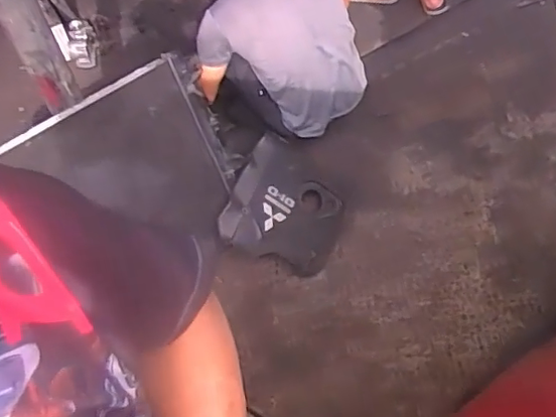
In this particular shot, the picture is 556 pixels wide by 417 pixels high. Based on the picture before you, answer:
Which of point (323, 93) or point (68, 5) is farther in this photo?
point (68, 5)

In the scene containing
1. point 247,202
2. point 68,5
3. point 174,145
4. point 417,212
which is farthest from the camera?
point 68,5

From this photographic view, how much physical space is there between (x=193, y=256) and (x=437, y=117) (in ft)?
6.484

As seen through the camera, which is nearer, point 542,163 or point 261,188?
point 261,188

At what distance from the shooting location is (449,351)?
1689 mm

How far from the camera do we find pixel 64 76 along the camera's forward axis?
1290 millimetres

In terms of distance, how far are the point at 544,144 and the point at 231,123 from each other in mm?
1148

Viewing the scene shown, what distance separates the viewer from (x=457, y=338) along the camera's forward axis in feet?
5.610

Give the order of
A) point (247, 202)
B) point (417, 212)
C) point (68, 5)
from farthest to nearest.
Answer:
point (68, 5), point (417, 212), point (247, 202)

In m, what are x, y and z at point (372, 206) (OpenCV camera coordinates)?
(0.312, -0.005, 1.895)

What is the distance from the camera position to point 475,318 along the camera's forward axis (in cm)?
175.5

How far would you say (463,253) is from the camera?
188.8 centimetres

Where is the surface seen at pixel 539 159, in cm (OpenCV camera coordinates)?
(94.7, -17.7, 206.9)

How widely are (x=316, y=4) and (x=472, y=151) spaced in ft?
2.711

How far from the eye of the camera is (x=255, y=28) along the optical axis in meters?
1.692

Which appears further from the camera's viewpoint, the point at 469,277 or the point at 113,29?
the point at 113,29

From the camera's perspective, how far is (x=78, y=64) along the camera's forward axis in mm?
2198

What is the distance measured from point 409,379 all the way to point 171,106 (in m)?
1.015

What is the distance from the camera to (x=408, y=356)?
168.1 centimetres

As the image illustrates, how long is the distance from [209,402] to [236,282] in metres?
1.389

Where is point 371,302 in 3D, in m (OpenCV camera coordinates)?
(0.287, 0.291, 1.763)

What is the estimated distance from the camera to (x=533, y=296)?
179.9 cm

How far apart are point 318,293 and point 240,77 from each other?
0.714 meters
